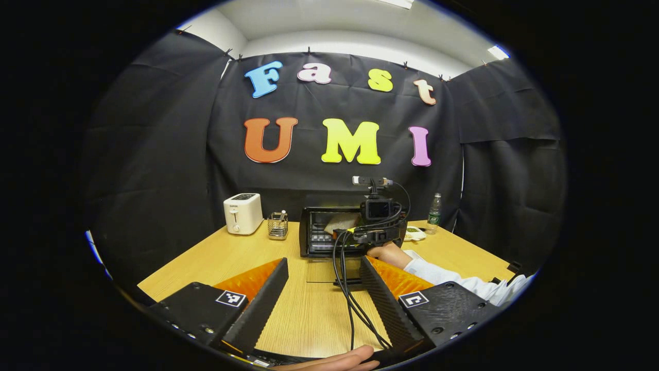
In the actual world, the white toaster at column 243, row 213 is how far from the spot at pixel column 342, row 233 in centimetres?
42.5cm

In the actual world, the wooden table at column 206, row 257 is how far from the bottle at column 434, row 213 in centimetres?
93.2cm

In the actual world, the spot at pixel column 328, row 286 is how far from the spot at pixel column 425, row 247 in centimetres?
41.7cm

